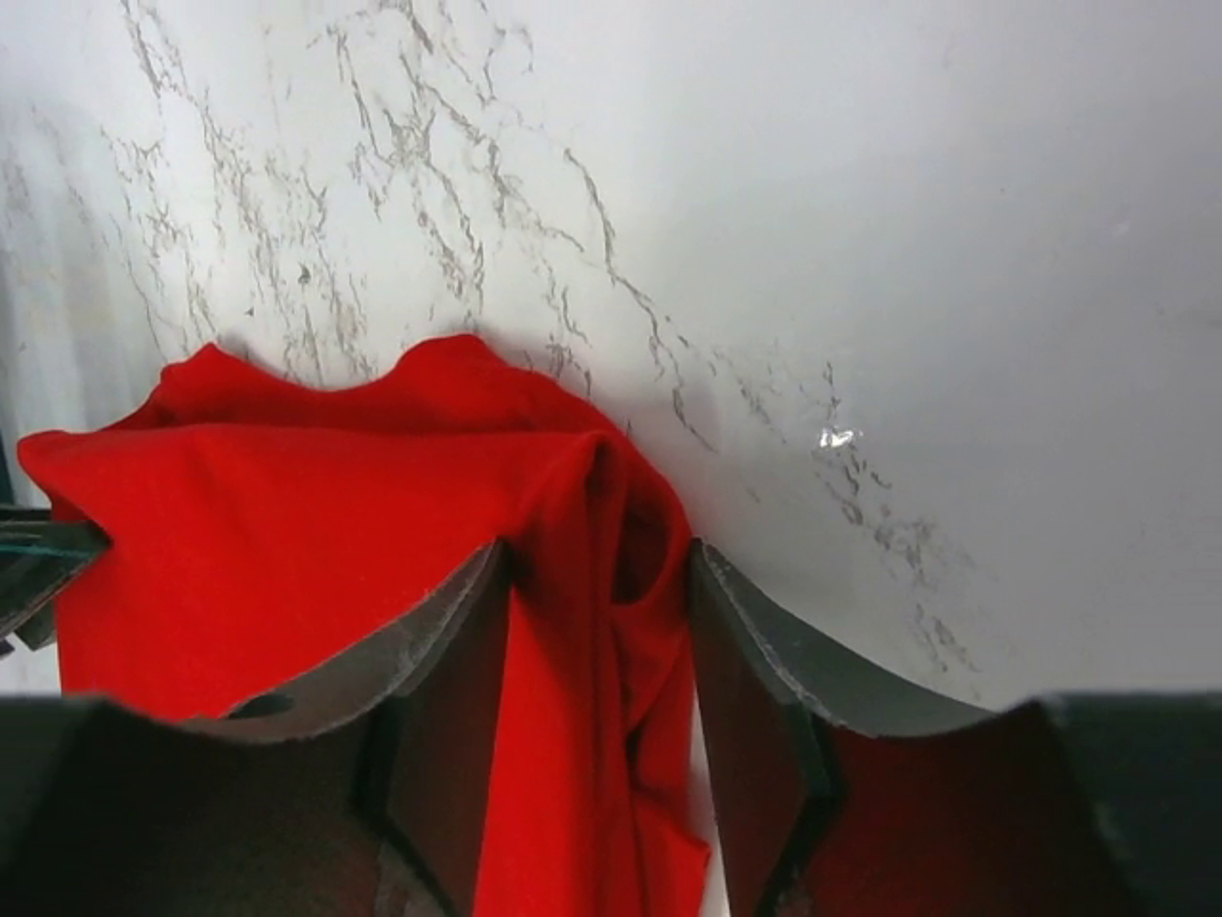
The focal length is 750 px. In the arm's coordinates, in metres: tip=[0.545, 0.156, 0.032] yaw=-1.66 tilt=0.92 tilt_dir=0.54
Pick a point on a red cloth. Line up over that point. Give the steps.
Red cloth: at (277, 514)
Going straight down, the gripper lands at: (598, 564)
Offset right in the picture ≈ -0.101 m
Offset up in the picture ≈ -0.001 m
Picture right, in the arm's axes = (cos(yaw), sin(yaw)) = (cos(-1.66), sin(-1.66)) = (-0.089, -0.996)
Picture up, in the arm's axes = (-sin(yaw), cos(yaw)) = (0.996, -0.089)
Move = offset right × picture right + offset up × picture up = -0.101 × (-0.089, -0.996) + (-0.001) × (0.996, -0.089) = (0.008, 0.101) m
Target = tip + move = (0.545, 0.156) + (0.008, 0.101) = (0.553, 0.257) m
Length of the move = √(0.008² + 0.101²) = 0.101 m
Lined up before the move (within 0.02 m)? 0.101 ≥ 0.02, so no
